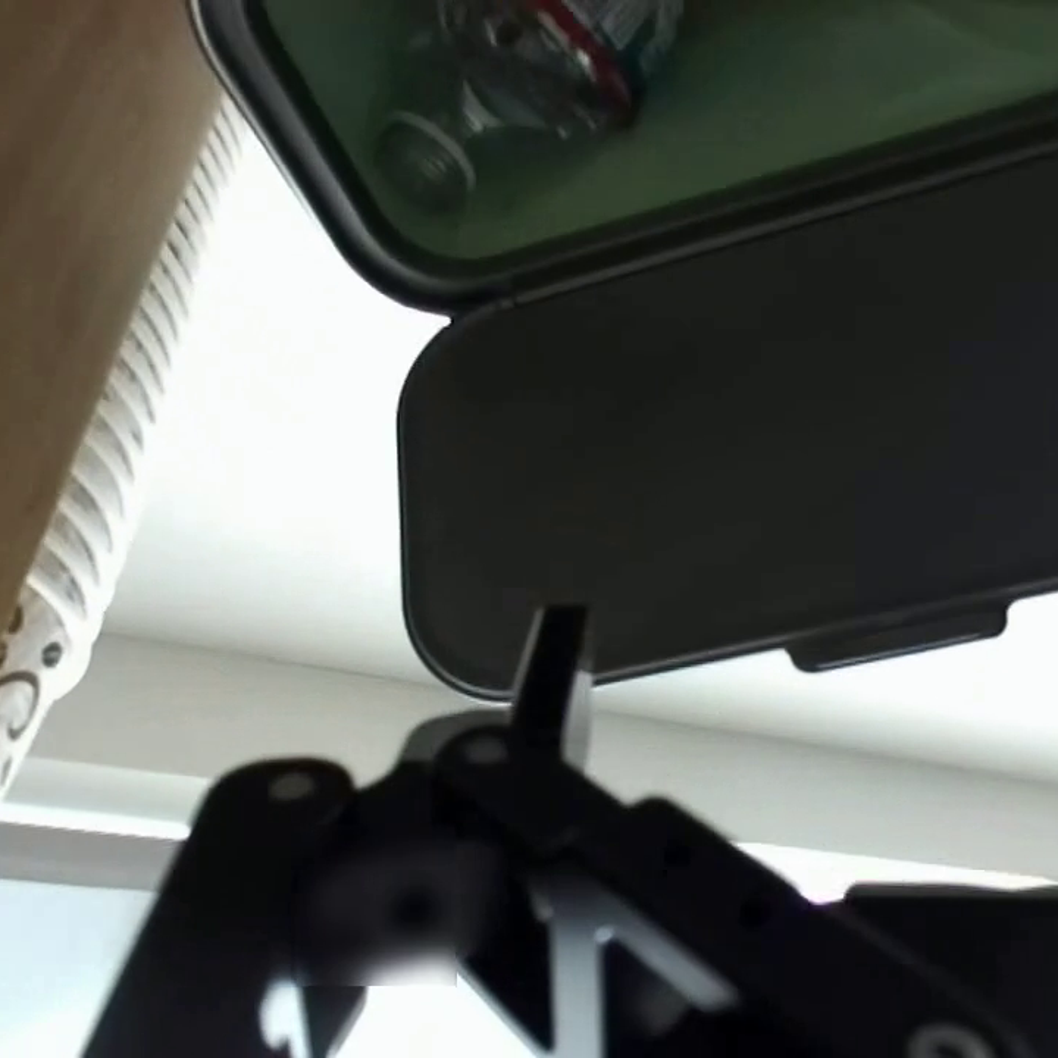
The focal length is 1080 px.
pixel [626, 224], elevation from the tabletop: 22cm
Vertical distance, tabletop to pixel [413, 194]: 21cm
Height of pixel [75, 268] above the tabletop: 28cm
